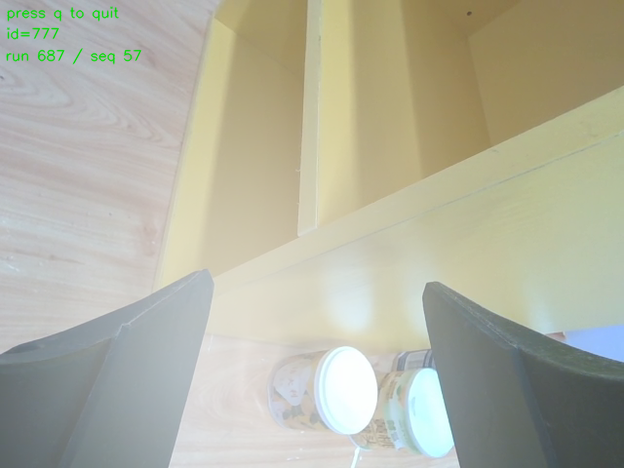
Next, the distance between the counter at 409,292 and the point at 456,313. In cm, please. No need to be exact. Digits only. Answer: 10
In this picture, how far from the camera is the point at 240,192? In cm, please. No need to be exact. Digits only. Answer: 37
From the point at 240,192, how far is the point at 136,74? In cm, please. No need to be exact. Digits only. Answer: 14
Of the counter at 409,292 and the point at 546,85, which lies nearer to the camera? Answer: counter at 409,292
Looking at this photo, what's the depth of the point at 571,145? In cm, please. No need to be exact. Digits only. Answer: 10
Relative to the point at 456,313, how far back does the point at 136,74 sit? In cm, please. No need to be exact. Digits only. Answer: 23
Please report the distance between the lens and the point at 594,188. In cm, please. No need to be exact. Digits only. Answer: 11
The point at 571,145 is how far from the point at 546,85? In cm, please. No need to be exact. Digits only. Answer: 32
